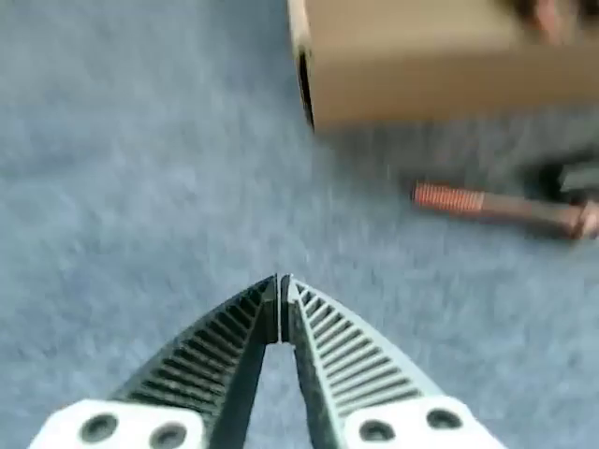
Prompt: Camera distance of the spot at (102, 302)? Tell me briefly.
Response: 8 inches from the camera.

Prompt: Is the spot at (152, 432) farther from the camera than the spot at (248, 300)? (Y/N)
Response: N

Prompt: Camera distance of the spot at (171, 63)? Tell me briefly.
Response: Maybe 9 inches.

Prompt: Need depth of the spot at (312, 151) from the camera. Tell me briefly.
Response: Roughly 8 inches.

